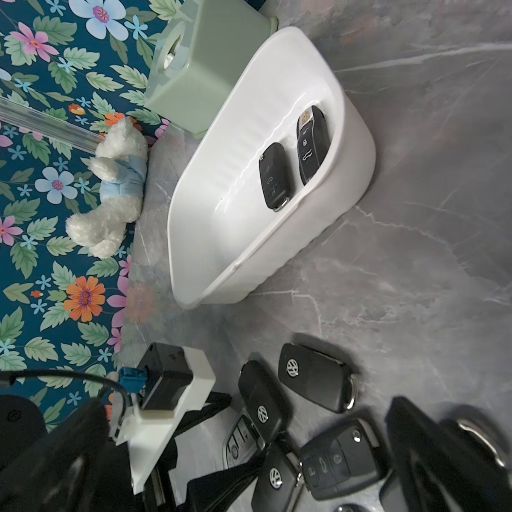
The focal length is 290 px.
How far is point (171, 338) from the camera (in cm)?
44.5
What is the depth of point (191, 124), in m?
0.460
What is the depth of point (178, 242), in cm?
35.4
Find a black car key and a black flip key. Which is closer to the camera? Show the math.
Black car key: pixel (312, 374), depth ≈ 21.5 cm
Black flip key: pixel (266, 404), depth ≈ 24.4 cm
Depths: 21.5 < 24.4
Closer to the camera: black car key
